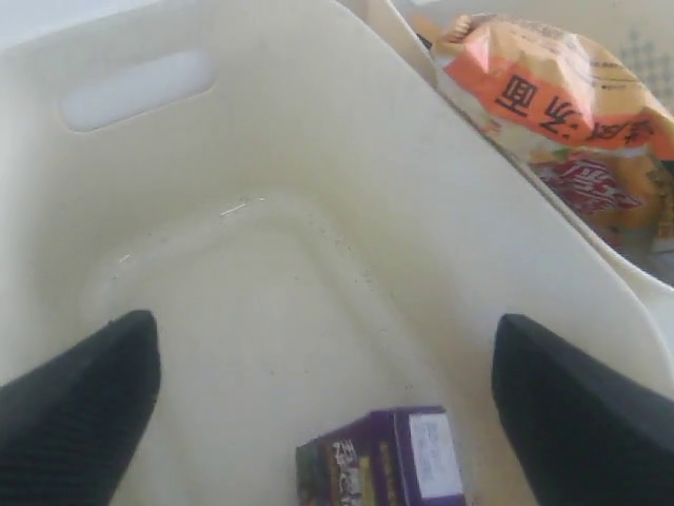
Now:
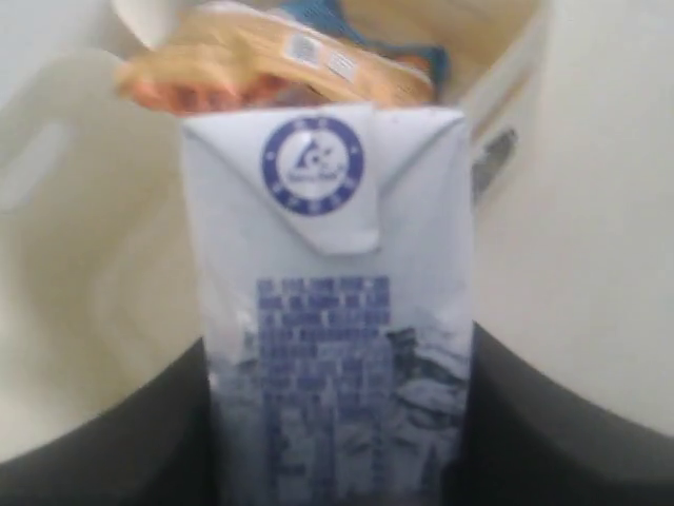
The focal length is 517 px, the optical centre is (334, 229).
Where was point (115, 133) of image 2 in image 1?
[233, 107]
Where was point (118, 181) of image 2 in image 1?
[201, 165]
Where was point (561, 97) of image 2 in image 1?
out of view
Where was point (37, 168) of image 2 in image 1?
[126, 107]
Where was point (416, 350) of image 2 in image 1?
moved
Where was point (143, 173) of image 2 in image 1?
[234, 168]
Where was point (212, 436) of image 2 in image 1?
on the gripper
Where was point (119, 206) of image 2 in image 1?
[186, 194]
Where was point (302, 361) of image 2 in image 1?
moved
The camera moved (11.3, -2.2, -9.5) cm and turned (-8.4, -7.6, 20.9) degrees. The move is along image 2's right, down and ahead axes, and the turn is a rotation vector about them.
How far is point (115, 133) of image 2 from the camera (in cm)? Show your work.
Same point in image 1: (233, 107)
Lens distortion: small
Without the rotation = (233, 107) rotated by (8.4, 7.6, -20.9) degrees = (248, 62)
Disparity in x = 248 − 115 = 133 px
Pixels from centre = 248 − 334 = -86 px
Depth = (focal length × move right − pixels from centre × move ahead) ÷ disparity = (517 × 11.3 − (-86) × (-9.5)) ÷ 133 = (5842.1 − 817) ÷ 133 = 5025.1 ÷ 133 = 37.8 cm
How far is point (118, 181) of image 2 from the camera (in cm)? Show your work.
Same point in image 1: (201, 165)
Lens distortion: small
Without the rotation = (201, 165) rotated by (8.4, 7.6, -20.9) degrees = (241, 130)
Disparity in x = 241 − 118 = 123 px
Pixels from centre = 241 − 334 = -93 px
Depth = (focal length × move right − pixels from centre × move ahead) ÷ disparity = (517 × 11.3 − (-93) × (-9.5)) ÷ 123 = (5842.1 − 883.5) ÷ 123 = 4958.6 ÷ 123 = 40.3 cm
